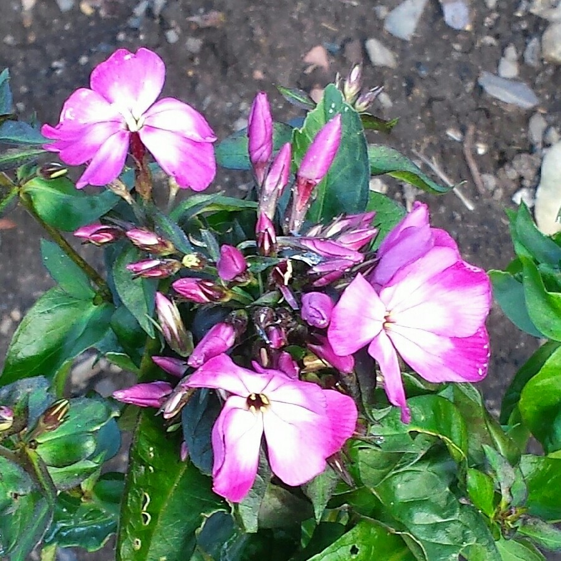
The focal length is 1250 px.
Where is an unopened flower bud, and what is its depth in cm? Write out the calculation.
Pixel: (313, 169)
Opposite edges: (288, 229), (340, 113)
Size in the image = √((340 − 288)² + (229 − 113)²) = 127 px
Real size ≈ 2.0 cm
Distance = focal length × real size / size in the image = 1250 × 2.0 / 127 = 19.7 cm
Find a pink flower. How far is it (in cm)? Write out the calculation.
Pixel: (128, 116)
Opposite edges: (63, 105), (212, 145)
Size in the image = √((212 − 63)² + (145 − 105)²) = 154 px
Real size ≈ 2.4 cm
Distance = focal length × real size / size in the image = 1250 × 2.4 / 154 = 19.5 cm
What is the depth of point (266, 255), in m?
0.191
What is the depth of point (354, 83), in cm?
23.1
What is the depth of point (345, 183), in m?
0.219
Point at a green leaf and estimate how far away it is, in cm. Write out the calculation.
Pixel: (345, 162)
Opposite edges: (328, 85), (342, 212)
Size in the image = √((342 − 328)² + (212 − 85)²) = 128 px
Real size ≈ 2.2 cm
Distance = focal length × real size / size in the image = 1250 × 2.2 / 128 = 21.5 cm
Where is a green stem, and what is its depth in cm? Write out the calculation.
Pixel: (68, 249)
Opposite edges: (20, 198), (110, 293)
Size in the image = √((110 − 20)² + (293 − 198)²) = 131 px
Real size ≈ 2.4 cm
Distance = focal length × real size / size in the image = 1250 × 2.4 / 131 = 22.9 cm
